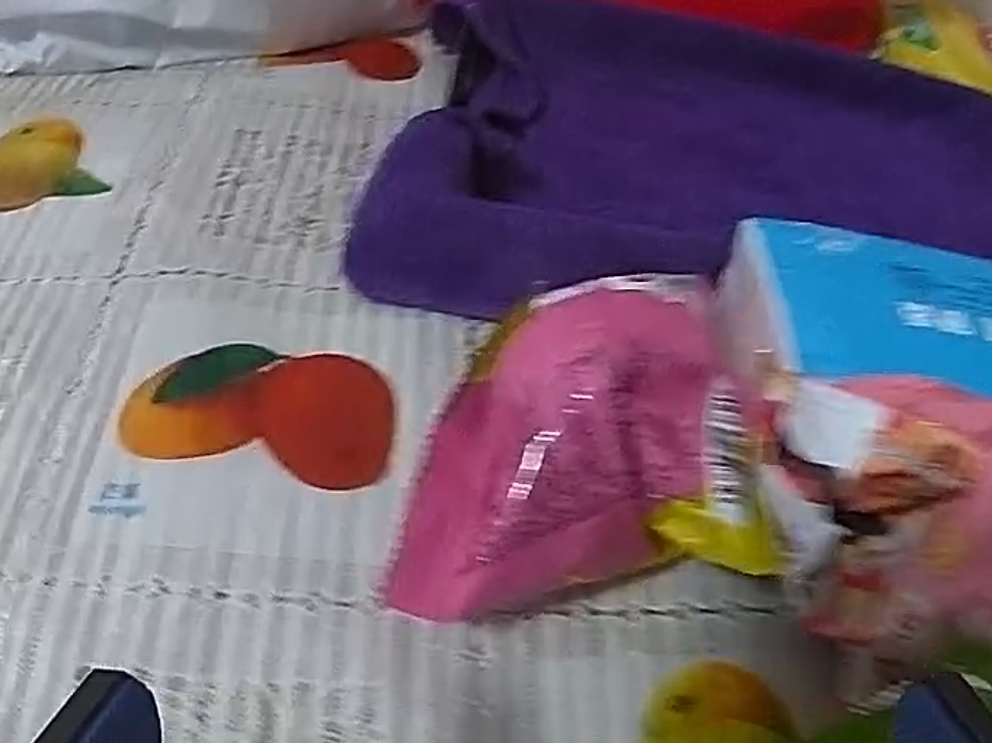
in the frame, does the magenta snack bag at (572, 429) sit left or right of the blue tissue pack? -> left
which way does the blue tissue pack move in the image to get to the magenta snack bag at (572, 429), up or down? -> down
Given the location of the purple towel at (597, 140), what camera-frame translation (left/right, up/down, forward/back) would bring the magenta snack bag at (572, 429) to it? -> right 21 mm; up 127 mm; forward 185 mm
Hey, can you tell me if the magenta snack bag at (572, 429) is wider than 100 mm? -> nope
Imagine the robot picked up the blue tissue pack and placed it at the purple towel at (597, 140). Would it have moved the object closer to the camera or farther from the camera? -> farther
